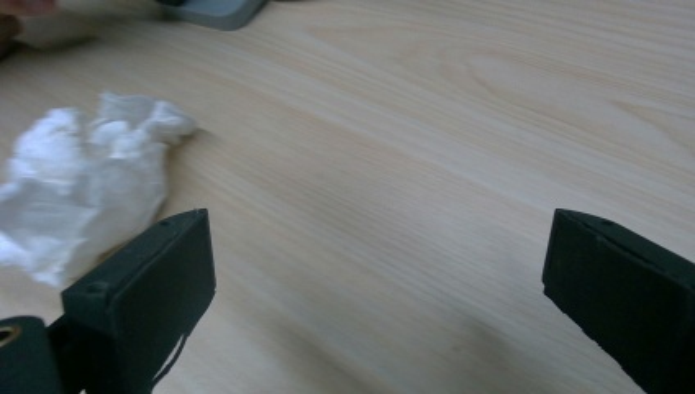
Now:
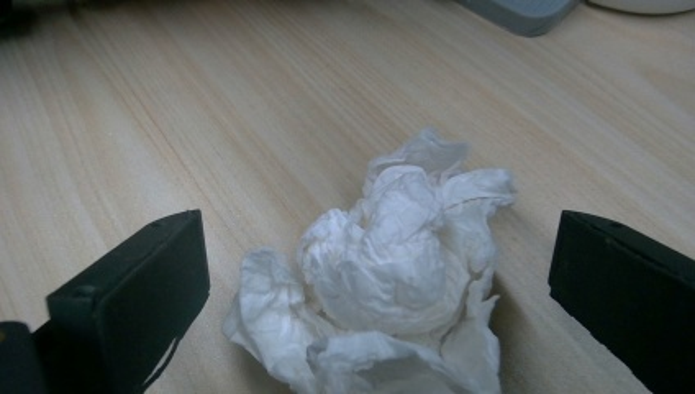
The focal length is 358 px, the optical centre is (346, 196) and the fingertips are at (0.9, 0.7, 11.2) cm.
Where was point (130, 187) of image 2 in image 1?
out of view
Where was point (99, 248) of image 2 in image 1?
out of view
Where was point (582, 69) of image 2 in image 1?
[270, 40]
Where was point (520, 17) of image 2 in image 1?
[213, 17]
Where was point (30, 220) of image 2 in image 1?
out of view
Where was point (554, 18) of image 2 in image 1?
[241, 13]
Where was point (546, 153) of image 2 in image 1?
[241, 96]
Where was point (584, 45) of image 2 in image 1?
[273, 25]
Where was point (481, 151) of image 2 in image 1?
[193, 106]
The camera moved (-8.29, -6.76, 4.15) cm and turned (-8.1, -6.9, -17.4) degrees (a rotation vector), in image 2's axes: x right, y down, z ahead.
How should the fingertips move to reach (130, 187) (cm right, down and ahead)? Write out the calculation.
Same point in image 1: out of view, so can't triangulate
Depth ≈ 12.8 cm
Right of the camera = (x - centre x) * depth / focal length = (130 - 346) * 12.8 / 358 = -7.7 cm
Down from the camera = (y - centre y) * depth / focal length = (187 - 196) * 12.8 / 358 = -0.3 cm
From the fingertips = (right, down, depth) - fingertips = (-7.7, -0.3, 12.8) - (0.9, 0.7, 11.2) = (-8.6, -1.0, 1.6) cm
Would the fingertips close on that exact spot? no
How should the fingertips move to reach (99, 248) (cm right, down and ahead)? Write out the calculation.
Same point in image 1: out of view, so can't triangulate
Depth ≈ 11.8 cm
Right of the camera ≈ -8.3 cm
Down from the camera ≈ 1.7 cm
From the fingertips = (right, down, depth) - fingertips = (-8.3, 1.7, 11.8) - (0.9, 0.7, 11.2) = (-9.2, 1.0, 0.6) cm
Would the fingertips close on that exact spot? no
